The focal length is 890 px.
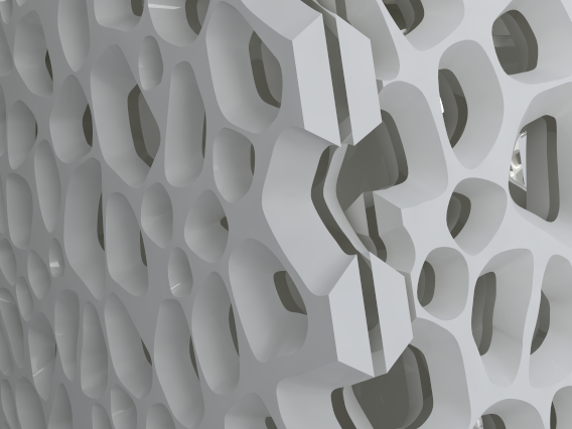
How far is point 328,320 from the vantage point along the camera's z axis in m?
1.05

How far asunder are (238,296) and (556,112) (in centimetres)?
57

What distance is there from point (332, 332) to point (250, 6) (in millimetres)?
412

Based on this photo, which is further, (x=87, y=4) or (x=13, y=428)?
(x=13, y=428)

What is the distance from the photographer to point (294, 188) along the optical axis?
1.13 metres

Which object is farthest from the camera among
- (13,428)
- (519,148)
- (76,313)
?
(519,148)

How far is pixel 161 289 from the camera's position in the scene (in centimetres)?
140

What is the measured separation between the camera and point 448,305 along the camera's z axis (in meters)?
1.18

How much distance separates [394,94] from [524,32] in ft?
1.34

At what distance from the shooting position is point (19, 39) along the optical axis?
1783 millimetres

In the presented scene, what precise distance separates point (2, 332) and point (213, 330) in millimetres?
1002

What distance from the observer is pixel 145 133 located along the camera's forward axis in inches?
60.8

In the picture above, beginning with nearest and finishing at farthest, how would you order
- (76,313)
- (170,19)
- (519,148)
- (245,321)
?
1. (245,321)
2. (170,19)
3. (76,313)
4. (519,148)

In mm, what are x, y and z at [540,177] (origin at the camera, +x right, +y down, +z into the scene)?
(406, -58, 1402)

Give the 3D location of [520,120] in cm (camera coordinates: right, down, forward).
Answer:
(33, -13, 125)

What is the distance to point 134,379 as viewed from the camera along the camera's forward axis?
1564 mm

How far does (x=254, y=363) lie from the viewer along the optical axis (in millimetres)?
1201

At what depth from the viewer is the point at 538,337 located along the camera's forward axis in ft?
4.65

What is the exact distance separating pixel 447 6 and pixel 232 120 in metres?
0.34

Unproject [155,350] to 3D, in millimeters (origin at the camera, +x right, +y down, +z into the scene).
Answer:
(-205, 216, 1449)

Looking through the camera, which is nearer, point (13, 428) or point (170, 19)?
point (170, 19)

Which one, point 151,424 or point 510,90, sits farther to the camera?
point 151,424

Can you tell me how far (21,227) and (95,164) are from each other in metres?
0.46
